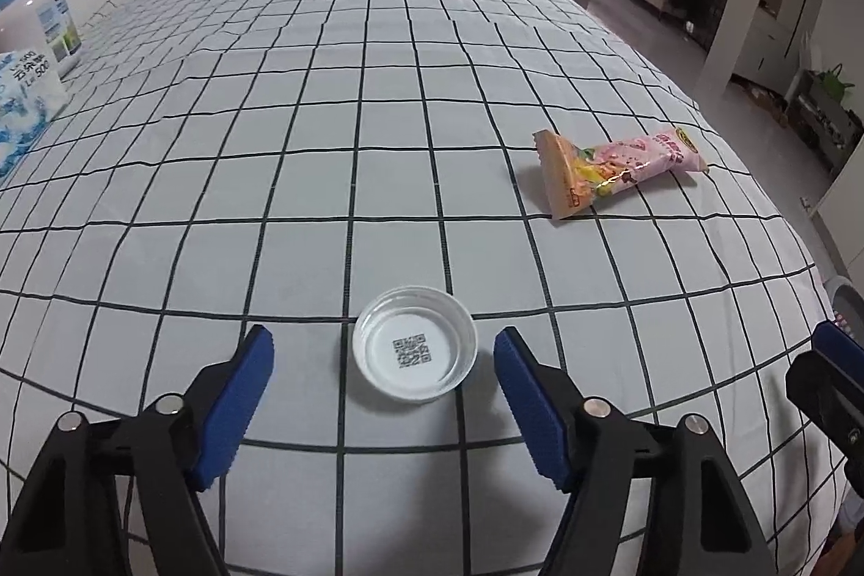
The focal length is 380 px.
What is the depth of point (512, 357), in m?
0.098
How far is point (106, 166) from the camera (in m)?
0.194
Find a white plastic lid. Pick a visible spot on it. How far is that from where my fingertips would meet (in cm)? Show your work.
Where the fingertips would meet: pixel (384, 332), depth ≈ 13.1 cm
White plastic lid: pixel (413, 342), depth ≈ 12.6 cm
Ahead = object depth - fingertip depth = 12.6 - 13.1 = -0.5 cm
Right of the fingertips ≈ 1.0 cm
Down from the fingertips ≈ 0.3 cm
Straight-line distance = √(ahead² + right² + down²) = √((-0.5)² + 1.0² + 0.3²) = 1.2 cm
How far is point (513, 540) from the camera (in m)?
0.083
